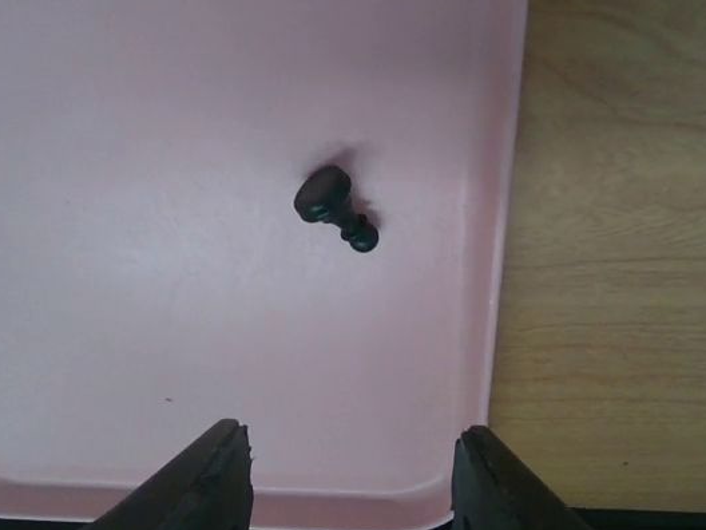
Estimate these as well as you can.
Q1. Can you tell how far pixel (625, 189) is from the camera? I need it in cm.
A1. 13.6 cm

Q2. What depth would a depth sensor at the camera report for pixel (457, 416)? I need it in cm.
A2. 17.8 cm

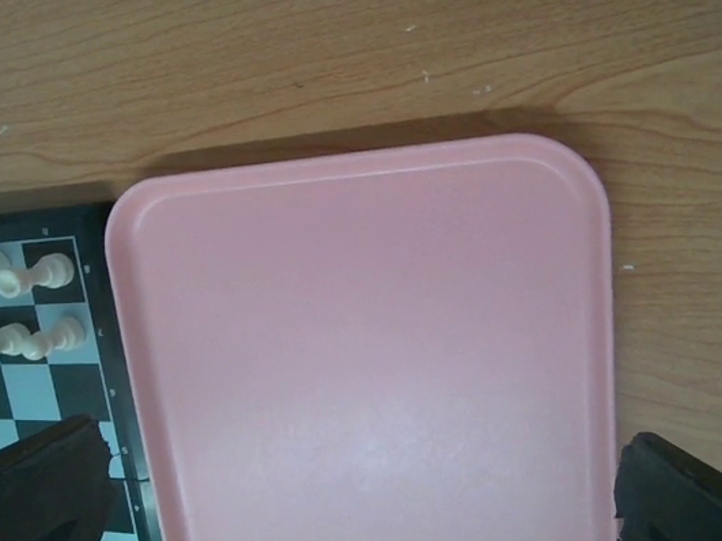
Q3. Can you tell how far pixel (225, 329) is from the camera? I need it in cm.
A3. 25.7 cm

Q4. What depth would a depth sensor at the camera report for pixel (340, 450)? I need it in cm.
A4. 25.4 cm

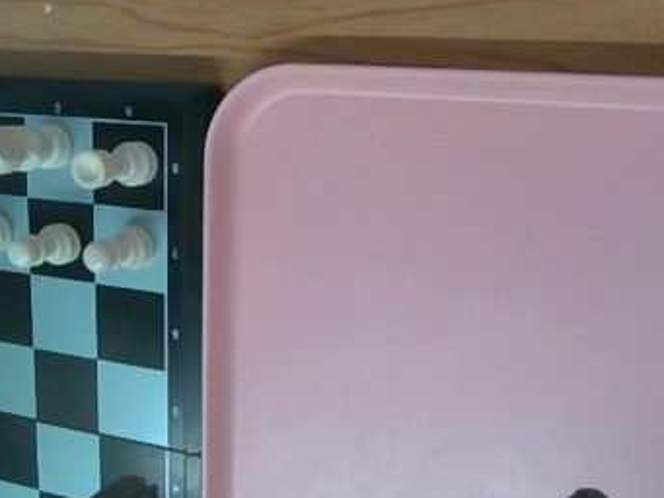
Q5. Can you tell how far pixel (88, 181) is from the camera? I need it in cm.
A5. 26.1 cm

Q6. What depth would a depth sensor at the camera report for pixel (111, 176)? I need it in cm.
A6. 26.3 cm

